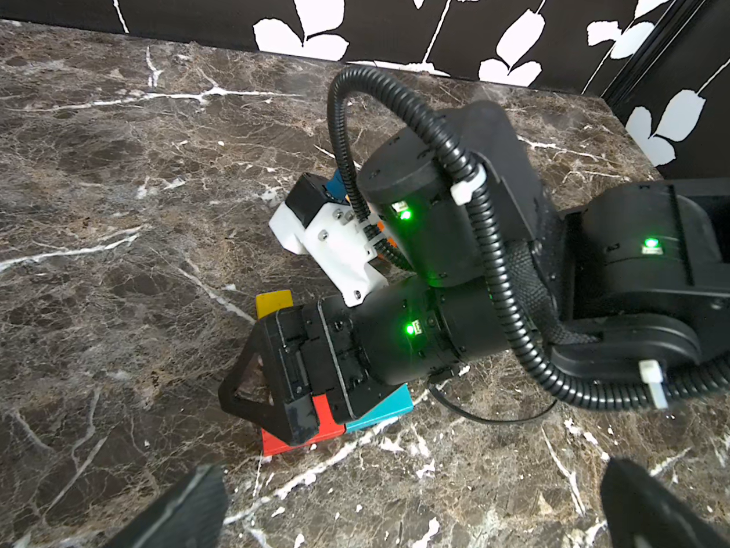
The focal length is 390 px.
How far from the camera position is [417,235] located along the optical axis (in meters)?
0.163

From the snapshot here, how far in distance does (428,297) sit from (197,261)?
0.804ft

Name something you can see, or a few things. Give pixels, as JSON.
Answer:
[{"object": "teal brick", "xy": [384, 408]}]

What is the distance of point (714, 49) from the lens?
2.054 ft

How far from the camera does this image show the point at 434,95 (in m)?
0.619

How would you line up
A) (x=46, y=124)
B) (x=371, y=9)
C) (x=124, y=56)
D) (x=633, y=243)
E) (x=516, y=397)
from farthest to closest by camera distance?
1. (x=371, y=9)
2. (x=124, y=56)
3. (x=46, y=124)
4. (x=516, y=397)
5. (x=633, y=243)

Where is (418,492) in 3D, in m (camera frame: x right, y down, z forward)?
(0.044, 0.162, 0.314)

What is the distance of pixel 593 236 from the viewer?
0.169 metres

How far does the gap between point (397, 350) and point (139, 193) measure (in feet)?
1.013

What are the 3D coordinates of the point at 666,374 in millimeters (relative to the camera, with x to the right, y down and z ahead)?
(116, 36, 139)

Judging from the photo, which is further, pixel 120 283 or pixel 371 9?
pixel 371 9

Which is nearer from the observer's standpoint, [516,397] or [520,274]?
[520,274]

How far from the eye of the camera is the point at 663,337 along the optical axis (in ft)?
0.440

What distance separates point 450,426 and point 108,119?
0.446m

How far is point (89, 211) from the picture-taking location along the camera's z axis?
37.3 centimetres

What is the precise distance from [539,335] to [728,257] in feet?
0.262

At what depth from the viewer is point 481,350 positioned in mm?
203

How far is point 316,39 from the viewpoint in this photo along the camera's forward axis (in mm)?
592
